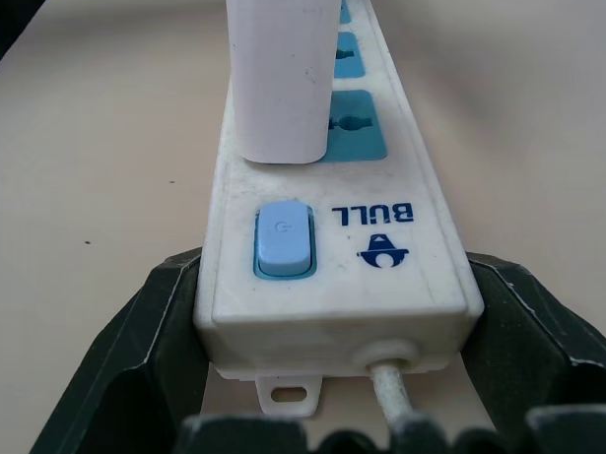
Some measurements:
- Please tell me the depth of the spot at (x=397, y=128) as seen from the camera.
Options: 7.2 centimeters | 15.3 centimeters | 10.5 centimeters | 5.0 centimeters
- 10.5 centimeters
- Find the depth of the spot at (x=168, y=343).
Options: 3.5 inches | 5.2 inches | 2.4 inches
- 2.4 inches
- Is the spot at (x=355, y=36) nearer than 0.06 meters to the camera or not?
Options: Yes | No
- No
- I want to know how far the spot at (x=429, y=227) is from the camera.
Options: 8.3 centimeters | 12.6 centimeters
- 8.3 centimeters
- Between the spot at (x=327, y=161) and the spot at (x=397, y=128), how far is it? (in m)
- 0.024 meters
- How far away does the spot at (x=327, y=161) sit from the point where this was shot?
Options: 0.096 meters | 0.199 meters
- 0.096 meters
